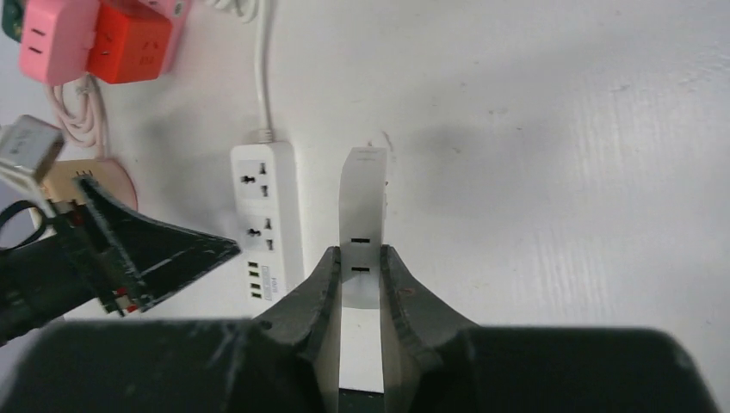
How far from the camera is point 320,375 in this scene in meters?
0.06

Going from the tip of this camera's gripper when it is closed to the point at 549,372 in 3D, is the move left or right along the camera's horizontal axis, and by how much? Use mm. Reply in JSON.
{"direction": "right", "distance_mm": 17}

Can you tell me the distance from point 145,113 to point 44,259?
21.7cm

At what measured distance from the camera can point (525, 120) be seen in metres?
0.26

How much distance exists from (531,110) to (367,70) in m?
0.13

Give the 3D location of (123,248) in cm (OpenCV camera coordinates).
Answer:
(-16.5, 2.9, 25.5)

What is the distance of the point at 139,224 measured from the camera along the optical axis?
0.26 meters

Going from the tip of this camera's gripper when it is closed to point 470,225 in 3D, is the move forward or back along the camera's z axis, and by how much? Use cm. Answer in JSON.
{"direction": "forward", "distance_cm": 13.8}

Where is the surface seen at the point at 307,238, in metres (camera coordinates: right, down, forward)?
(-0.052, 0.031, 0.354)

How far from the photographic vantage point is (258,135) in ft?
1.16

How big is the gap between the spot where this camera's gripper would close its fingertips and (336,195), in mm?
185

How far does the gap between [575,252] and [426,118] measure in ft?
0.48

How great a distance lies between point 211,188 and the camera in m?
0.39

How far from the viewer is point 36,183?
26.1 centimetres

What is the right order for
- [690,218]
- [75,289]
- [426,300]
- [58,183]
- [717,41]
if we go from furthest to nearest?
[58,183], [75,289], [690,218], [717,41], [426,300]

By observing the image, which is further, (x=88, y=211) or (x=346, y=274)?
(x=88, y=211)

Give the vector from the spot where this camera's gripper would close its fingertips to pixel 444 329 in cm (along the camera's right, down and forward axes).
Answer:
(1.7, 0.6, -7.9)

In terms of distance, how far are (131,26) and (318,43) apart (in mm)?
149

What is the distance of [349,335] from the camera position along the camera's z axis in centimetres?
35.7

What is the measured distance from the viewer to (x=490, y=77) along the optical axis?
0.26m

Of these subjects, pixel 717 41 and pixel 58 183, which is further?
pixel 58 183

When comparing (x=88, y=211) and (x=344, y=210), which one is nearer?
(x=344, y=210)

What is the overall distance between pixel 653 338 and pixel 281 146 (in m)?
0.32

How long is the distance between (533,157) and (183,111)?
341 millimetres

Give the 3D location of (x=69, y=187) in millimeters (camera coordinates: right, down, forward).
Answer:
(-306, -20, 385)

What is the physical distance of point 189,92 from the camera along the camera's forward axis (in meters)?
0.38

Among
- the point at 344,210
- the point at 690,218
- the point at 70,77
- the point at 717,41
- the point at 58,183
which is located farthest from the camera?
the point at 58,183
